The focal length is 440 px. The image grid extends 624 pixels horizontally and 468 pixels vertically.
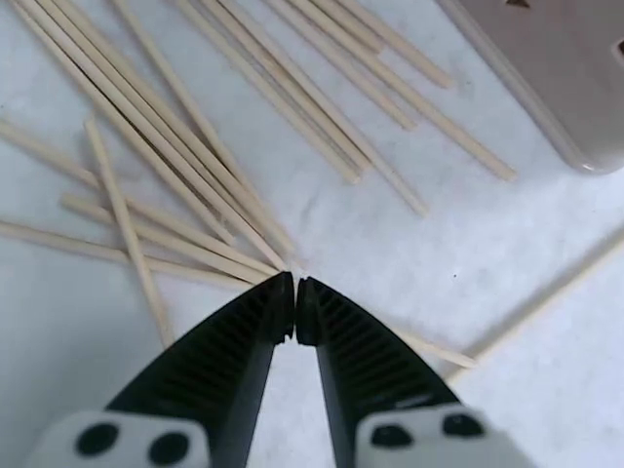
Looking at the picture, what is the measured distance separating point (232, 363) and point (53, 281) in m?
0.144

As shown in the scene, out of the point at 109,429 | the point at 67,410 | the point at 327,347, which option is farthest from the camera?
the point at 67,410

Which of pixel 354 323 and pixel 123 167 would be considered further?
pixel 123 167

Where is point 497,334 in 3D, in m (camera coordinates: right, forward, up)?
(0.082, 0.204, -0.047)

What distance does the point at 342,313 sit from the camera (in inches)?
4.64

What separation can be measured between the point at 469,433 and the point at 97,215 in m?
0.184

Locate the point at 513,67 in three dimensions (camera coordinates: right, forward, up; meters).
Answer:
(0.087, 0.200, 0.075)

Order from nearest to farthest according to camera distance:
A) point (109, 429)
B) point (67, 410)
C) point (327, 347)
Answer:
point (109, 429), point (327, 347), point (67, 410)

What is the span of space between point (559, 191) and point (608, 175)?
2.5cm

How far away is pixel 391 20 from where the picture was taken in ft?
0.691

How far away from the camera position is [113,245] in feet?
0.661

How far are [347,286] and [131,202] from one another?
106 mm

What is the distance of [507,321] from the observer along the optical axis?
20.5 cm

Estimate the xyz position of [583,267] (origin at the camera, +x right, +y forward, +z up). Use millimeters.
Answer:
(123, 207, -16)

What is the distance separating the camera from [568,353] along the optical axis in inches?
8.04

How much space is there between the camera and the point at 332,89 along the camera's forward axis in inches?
8.21

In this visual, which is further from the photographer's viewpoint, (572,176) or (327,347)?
(572,176)

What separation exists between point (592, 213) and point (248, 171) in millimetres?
163

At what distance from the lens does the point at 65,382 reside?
0.645 ft

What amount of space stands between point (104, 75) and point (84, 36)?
22 millimetres

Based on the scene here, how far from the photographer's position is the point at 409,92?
20.8 cm

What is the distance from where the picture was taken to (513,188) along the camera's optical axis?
0.683 ft
